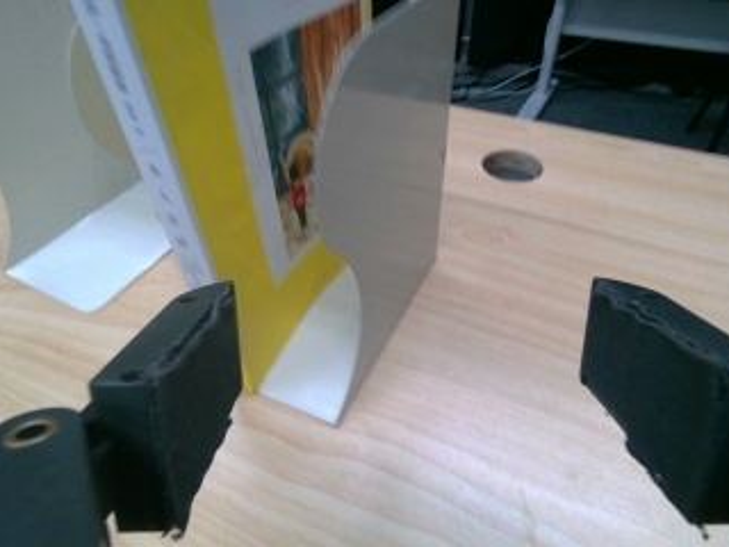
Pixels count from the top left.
Can you tell me whether the spot at pixel [372, 176] or the spot at pixel [156, 115] is closer to the camera?
Answer: The spot at pixel [156, 115] is closer to the camera.
what's the real distance the spot at pixel [484, 135] to the spot at pixel [53, 425]
Answer: Close to 16.9 in.
Along the viewing direction, how far away is the spot at pixel [431, 49]?
Answer: 8.1 in from the camera.
Do you think the spot at pixel [53, 425] or the spot at pixel [484, 135] is closer to the camera?
Answer: The spot at pixel [53, 425] sits closer.
Out of the spot at pixel [365, 263] and the spot at pixel [693, 450], which is closer in?
Answer: The closer one is the spot at pixel [693, 450].
Determine the distance from the spot at pixel [431, 49] to the spot at pixel [693, 450].
Answer: Estimated: 7.1 in.
